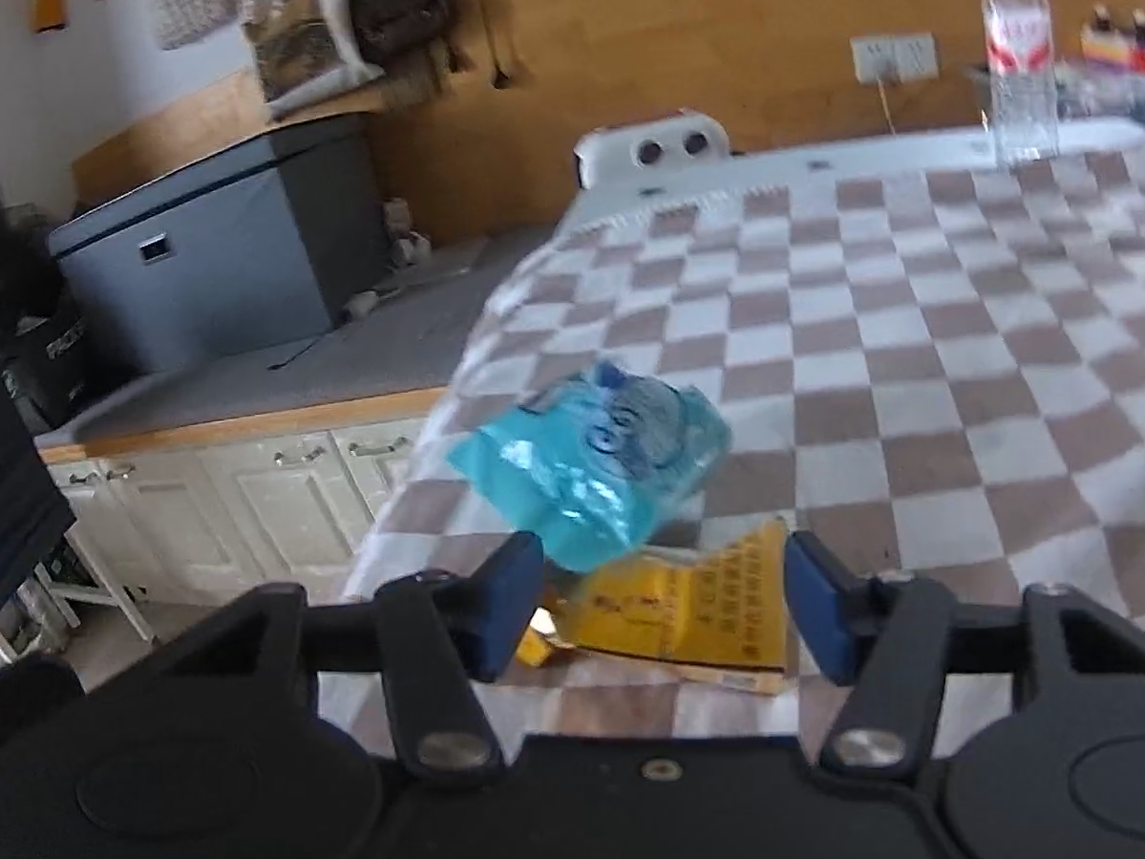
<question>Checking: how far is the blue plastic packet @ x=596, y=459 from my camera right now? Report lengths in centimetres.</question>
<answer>23.3 centimetres</answer>
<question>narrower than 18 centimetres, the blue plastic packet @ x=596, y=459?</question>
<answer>yep</answer>
